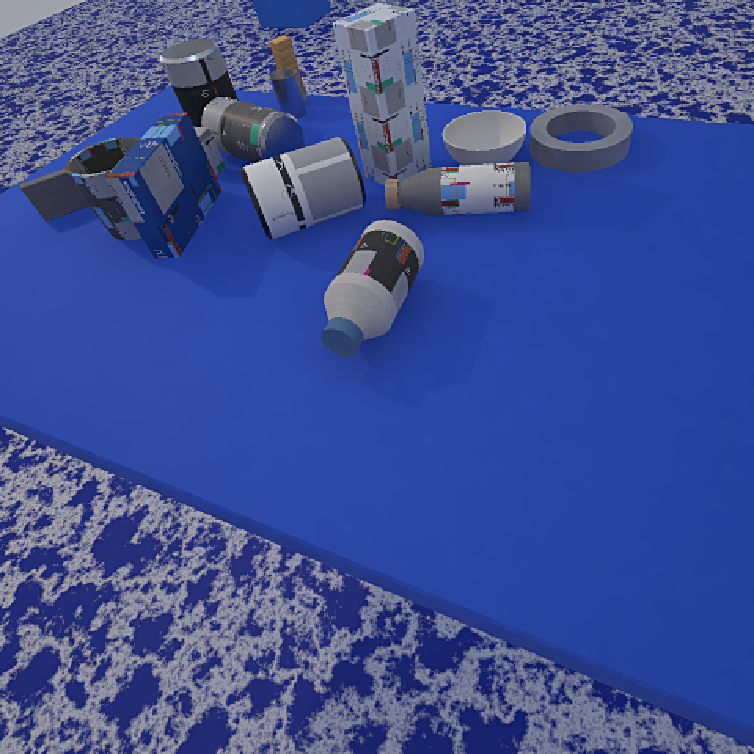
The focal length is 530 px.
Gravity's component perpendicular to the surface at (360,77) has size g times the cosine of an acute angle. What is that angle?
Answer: around 90°
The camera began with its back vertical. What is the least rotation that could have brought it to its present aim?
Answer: around 48°
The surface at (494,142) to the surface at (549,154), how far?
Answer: around 3.1 inches
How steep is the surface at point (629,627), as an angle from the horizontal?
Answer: around 0°
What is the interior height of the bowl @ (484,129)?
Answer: around 1.3 inches
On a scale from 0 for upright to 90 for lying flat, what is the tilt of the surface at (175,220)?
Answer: around 0°
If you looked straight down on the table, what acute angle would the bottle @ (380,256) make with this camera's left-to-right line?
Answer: around 68°
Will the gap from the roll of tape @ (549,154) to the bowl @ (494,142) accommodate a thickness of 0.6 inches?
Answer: nope
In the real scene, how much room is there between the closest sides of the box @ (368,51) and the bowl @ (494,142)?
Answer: around 0.6 inches
